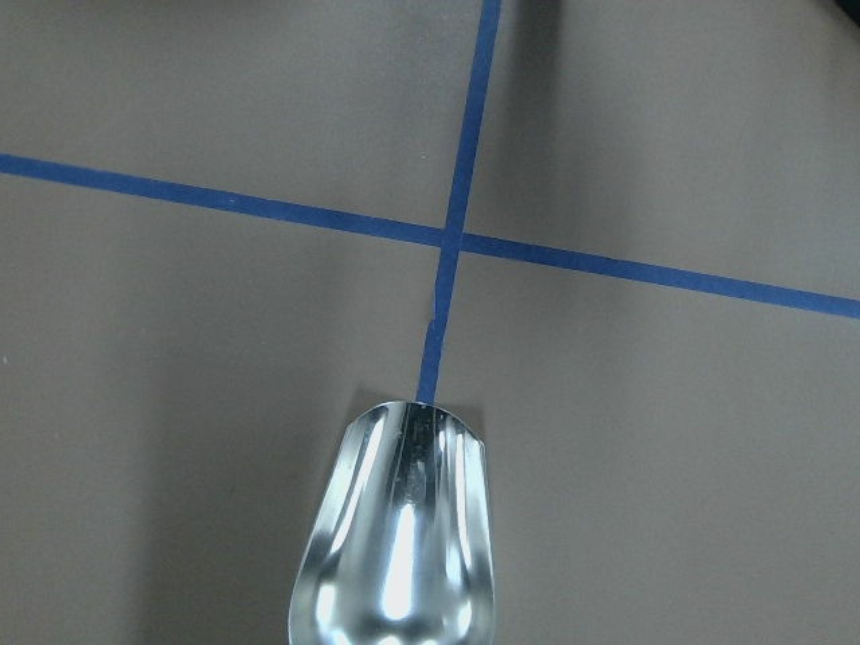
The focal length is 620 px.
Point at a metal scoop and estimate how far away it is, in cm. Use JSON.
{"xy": [395, 571], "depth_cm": 30.5}
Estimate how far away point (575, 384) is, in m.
0.338
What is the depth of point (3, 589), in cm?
32.1
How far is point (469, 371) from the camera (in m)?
0.335
